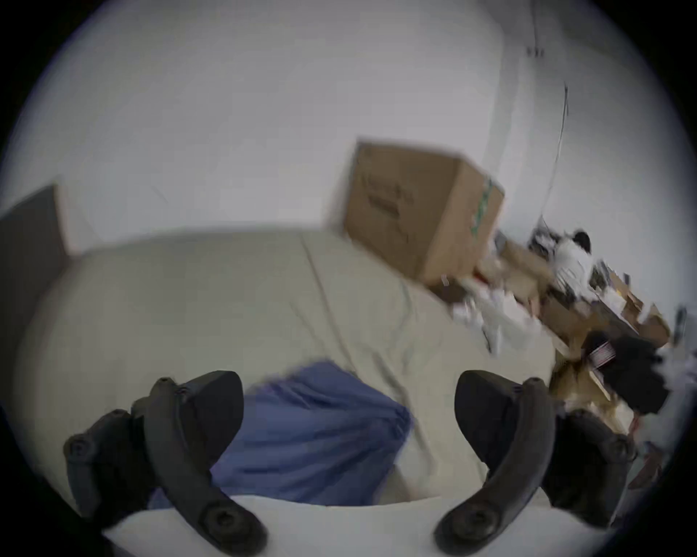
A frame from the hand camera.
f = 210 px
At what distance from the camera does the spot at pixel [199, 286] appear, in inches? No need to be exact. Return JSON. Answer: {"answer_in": 18}
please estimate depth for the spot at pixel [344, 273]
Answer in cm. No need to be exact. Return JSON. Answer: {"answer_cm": 72}
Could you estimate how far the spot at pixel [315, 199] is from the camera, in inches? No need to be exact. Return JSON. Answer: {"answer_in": 39}
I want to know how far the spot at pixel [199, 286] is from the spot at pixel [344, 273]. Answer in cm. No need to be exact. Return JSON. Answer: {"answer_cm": 47}
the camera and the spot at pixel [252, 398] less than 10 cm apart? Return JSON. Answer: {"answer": false}
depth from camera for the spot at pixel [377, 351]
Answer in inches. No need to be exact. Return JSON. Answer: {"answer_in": 18}
